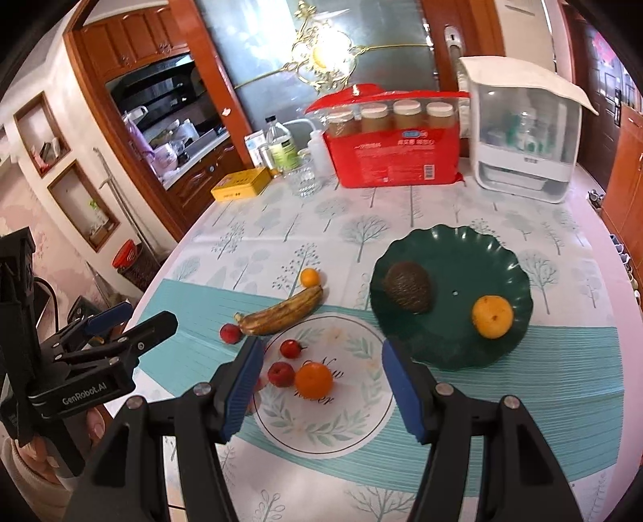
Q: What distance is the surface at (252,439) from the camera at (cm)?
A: 26.3 cm
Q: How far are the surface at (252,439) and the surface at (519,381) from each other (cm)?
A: 35.1 cm
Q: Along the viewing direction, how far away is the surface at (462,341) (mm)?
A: 266 mm
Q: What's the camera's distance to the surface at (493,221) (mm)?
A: 377 mm
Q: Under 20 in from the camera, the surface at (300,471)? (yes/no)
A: yes
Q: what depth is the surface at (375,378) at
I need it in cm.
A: 28.1 cm
